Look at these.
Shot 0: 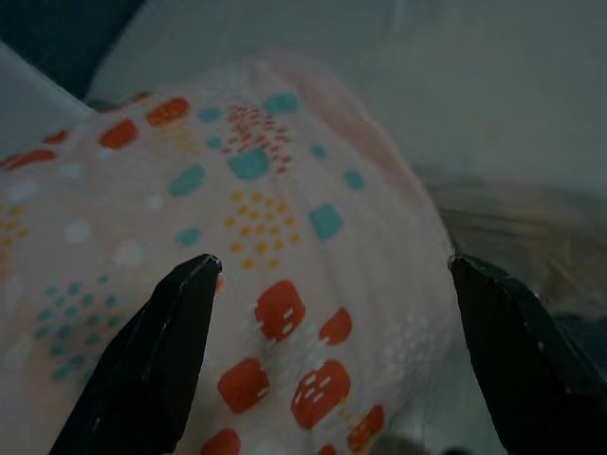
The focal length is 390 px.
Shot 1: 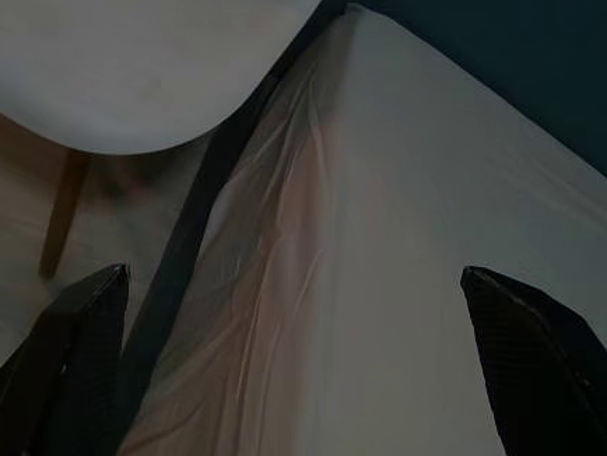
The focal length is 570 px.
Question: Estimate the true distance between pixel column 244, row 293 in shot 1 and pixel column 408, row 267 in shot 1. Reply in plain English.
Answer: The distance is about 5.9 in.

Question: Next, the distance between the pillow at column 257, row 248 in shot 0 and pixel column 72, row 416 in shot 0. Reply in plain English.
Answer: approx 6.8 in

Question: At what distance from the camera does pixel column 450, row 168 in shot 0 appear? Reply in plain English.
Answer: Approximately 18.3 in.

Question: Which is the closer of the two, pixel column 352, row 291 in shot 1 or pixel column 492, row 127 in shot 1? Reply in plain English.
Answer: Pixel column 352, row 291 in shot 1 is the nearer one.

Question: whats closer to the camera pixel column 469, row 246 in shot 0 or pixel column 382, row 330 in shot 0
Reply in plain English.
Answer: The nearer one is pixel column 382, row 330 in shot 0.

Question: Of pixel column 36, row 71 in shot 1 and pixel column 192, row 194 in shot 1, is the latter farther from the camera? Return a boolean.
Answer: true

